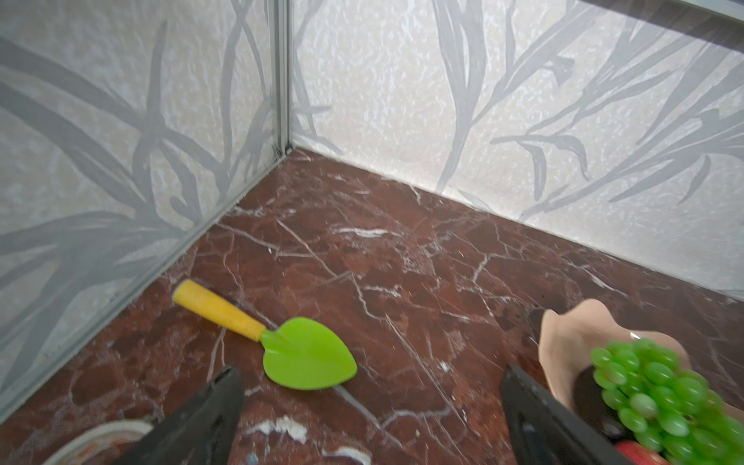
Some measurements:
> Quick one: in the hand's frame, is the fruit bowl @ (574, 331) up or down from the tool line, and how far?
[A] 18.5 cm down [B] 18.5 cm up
[A] 18.5 cm down
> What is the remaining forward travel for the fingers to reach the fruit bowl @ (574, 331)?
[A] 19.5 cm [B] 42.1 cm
[A] 19.5 cm
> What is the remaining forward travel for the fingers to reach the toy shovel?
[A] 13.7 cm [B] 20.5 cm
[A] 13.7 cm
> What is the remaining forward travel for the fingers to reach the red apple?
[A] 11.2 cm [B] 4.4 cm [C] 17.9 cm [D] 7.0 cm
[D] 7.0 cm
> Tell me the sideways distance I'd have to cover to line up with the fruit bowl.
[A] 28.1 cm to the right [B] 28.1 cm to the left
[A] 28.1 cm to the right
